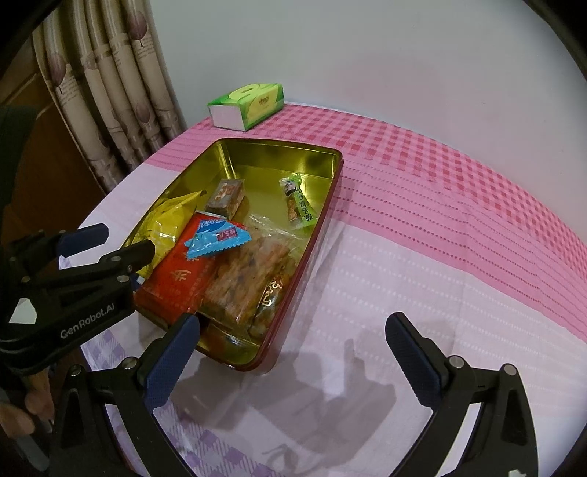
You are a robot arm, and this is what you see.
**what is distance of point column 401, row 121 to the camera
[m] Tell me briefly.**
The estimated depth of point column 401, row 121 from the camera is 0.356 metres.

**Does point column 425, row 243 appear closer to the camera than point column 298, row 406 in this picture? True or false?**
False.

**Next, the distance between point column 298, row 406 and point column 401, row 121. [m] Tell me briefly.**
Straight-line distance, point column 298, row 406 to point column 401, row 121: 0.476 metres.

